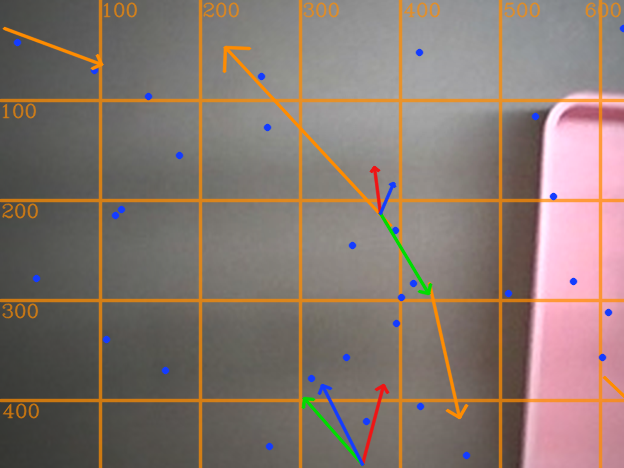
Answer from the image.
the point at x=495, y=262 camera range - 478 mm.
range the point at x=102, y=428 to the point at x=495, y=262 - 229 mm.
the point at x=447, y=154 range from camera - 471 mm.
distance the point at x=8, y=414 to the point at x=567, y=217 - 315 mm.
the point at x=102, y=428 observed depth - 526 mm.
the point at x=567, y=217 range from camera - 467 mm.
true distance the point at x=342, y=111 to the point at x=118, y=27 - 120 mm.
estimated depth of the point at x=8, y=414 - 532 mm.
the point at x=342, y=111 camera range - 475 mm.
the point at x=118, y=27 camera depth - 484 mm.
